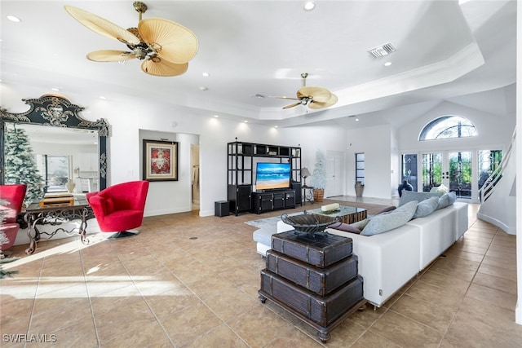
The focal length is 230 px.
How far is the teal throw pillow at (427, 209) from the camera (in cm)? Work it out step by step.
Opposite edges: (413, 218), (438, 197)
Physical size ≈ 40.9 cm
Size in pixels = sqrt((438 - 413)^2 + (218 - 197)^2) = 33 px
Distance from the camera = focal length * physical size / size in pixels = 230 * 40.9 / 33 = 285.1 cm
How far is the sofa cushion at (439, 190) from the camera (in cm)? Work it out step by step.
Opposite edges: (431, 188), (448, 191)
Physical size ≈ 33.8 cm
Size in pixels = sqrt((448 - 431)^2 + (191 - 188)^2) = 17 px
Distance from the camera = focal length * physical size / size in pixels = 230 * 33.8 / 17 = 457.3 cm
